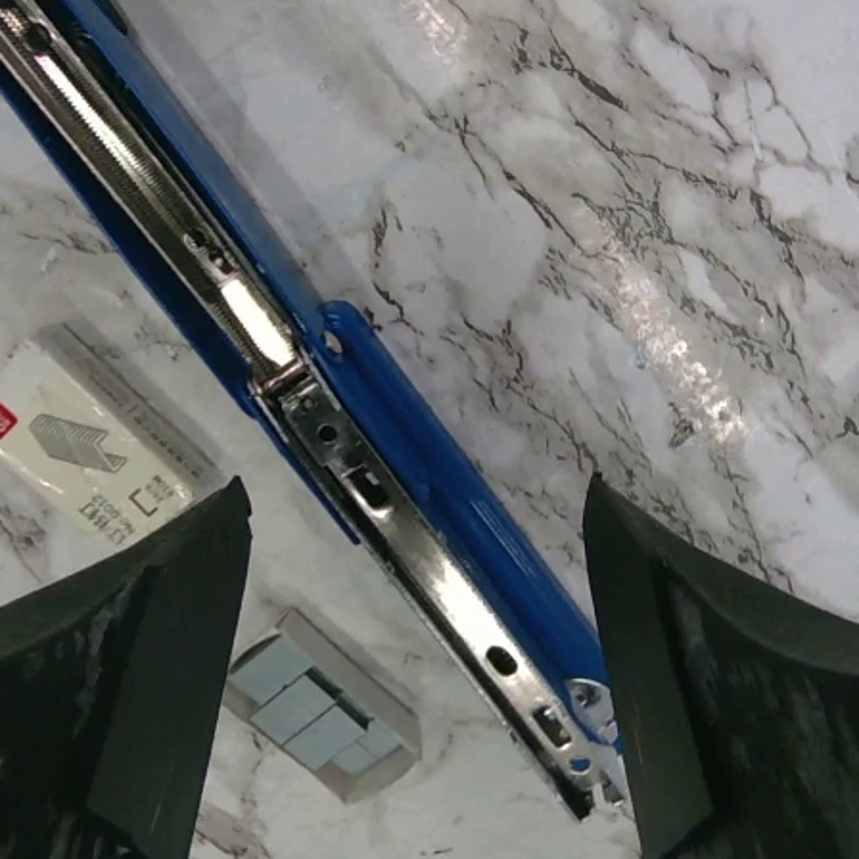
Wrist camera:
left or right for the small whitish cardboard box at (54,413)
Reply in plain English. Should be left.
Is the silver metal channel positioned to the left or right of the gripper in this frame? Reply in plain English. Left, no doubt.
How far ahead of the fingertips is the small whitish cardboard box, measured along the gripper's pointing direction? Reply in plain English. 0.032 m forward.
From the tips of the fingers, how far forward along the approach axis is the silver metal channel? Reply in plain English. Roughly 0.061 m.
